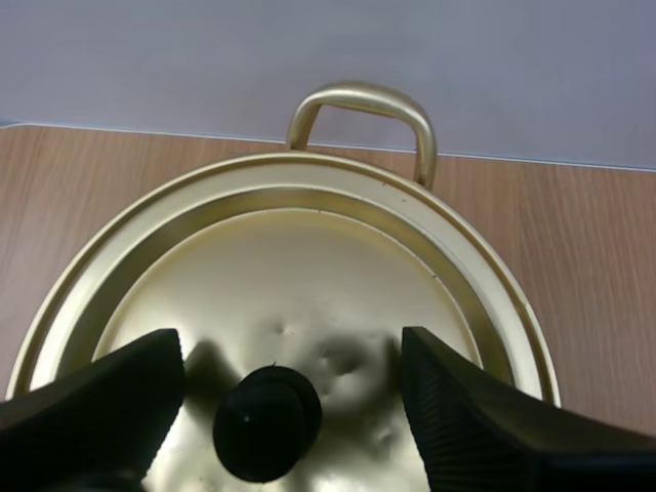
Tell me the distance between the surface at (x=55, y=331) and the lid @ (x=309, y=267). 3 inches
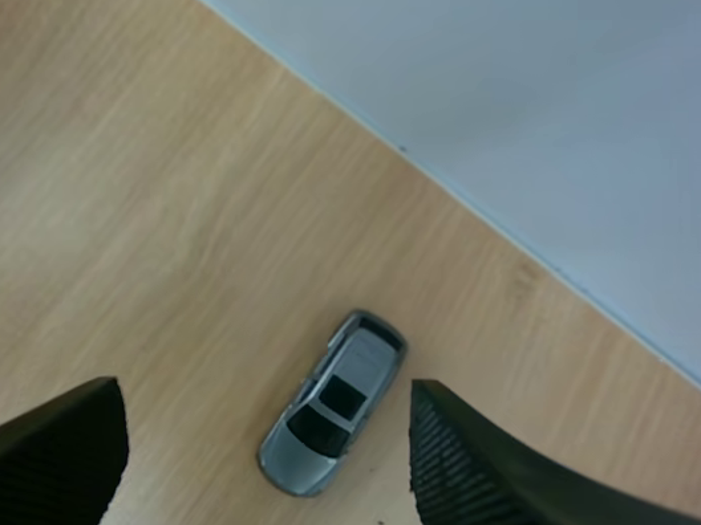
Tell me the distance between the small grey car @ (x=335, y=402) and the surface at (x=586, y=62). 5 inches
